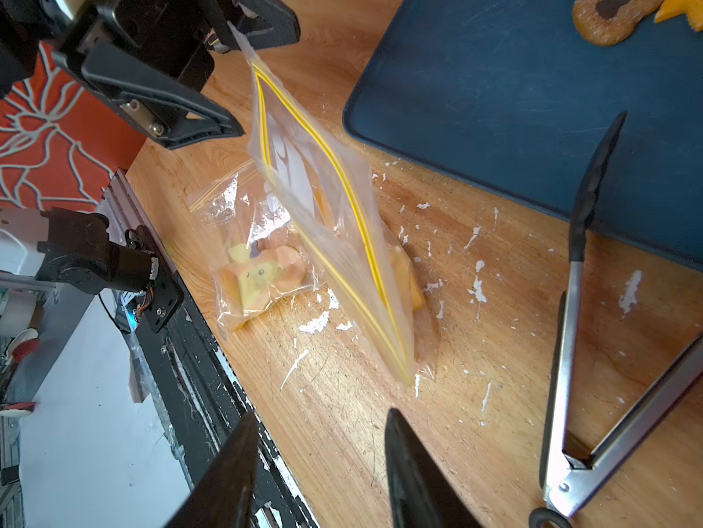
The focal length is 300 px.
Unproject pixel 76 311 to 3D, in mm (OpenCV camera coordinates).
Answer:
(-552, 89, 541)

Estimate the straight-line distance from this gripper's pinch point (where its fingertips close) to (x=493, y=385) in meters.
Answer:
0.188

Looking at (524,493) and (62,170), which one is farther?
(62,170)

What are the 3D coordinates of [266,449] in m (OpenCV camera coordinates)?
(-0.091, 0.183, 0.309)

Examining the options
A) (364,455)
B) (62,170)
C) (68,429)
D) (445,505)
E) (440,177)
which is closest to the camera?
(445,505)

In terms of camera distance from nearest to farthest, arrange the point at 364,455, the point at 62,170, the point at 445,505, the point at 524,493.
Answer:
the point at 445,505 → the point at 524,493 → the point at 364,455 → the point at 62,170

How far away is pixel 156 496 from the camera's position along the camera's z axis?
35.3 centimetres

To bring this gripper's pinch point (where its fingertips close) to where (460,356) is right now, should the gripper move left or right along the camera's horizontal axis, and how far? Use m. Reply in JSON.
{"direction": "right", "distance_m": 0.096}

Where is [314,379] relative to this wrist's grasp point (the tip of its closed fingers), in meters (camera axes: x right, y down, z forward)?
(-0.030, 0.060, 0.205)

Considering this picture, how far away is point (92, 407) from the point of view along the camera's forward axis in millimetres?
450

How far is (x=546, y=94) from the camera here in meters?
0.264

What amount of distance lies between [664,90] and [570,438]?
0.776 feet

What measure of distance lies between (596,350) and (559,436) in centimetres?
6.1

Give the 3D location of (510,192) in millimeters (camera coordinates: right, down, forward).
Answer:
(131, -56, 260)

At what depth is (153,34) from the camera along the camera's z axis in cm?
16.4

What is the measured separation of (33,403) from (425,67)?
2.884 feet

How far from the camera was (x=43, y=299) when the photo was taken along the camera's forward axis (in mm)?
622

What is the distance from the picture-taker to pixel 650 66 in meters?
0.238

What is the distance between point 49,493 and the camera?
44.8cm

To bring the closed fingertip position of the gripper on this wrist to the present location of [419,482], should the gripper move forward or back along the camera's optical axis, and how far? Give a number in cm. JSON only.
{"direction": "back", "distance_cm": 2.7}

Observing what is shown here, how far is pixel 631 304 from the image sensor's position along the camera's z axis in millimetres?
218

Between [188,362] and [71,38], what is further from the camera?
[188,362]

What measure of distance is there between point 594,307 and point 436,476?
21.5 centimetres

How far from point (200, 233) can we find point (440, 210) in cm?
34.3

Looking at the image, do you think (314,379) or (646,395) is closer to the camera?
(646,395)

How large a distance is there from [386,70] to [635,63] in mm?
211

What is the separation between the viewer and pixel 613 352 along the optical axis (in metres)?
0.216
